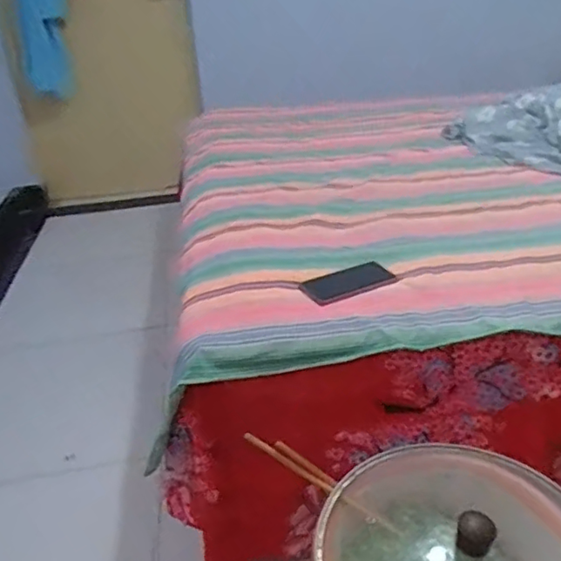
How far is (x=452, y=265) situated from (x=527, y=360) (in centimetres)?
23.2

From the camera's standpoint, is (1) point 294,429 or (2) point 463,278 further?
(2) point 463,278

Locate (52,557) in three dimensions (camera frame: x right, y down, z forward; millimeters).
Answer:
(-442, 538, 1133)

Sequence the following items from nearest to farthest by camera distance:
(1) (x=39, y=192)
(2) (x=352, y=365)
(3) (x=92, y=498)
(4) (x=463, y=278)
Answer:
(2) (x=352, y=365) < (4) (x=463, y=278) < (3) (x=92, y=498) < (1) (x=39, y=192)

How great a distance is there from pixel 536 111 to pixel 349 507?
142.8cm

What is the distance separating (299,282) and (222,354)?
0.209 m

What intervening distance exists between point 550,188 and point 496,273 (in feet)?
1.529

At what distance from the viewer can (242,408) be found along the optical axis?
0.900 m

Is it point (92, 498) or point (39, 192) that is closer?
point (92, 498)

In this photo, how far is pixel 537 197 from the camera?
1357 mm

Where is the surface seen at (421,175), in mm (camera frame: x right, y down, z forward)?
(368, -274, 1527)

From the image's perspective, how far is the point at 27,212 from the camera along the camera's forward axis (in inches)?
100.10

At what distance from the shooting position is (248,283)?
100.2 cm

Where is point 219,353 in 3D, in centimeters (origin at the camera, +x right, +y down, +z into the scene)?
(-9.5, 11.2, 90.0)

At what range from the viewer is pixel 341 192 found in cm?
139.6

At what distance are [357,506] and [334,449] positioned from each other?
10.74 inches

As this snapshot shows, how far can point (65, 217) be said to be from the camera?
2.758 metres

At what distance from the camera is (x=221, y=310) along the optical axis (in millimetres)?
959

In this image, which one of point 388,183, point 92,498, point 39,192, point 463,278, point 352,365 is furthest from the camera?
point 39,192

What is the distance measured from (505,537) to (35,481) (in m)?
1.023

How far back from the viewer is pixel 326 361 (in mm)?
900

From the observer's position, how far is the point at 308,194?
4.531ft

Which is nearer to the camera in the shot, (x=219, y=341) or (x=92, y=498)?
(x=219, y=341)
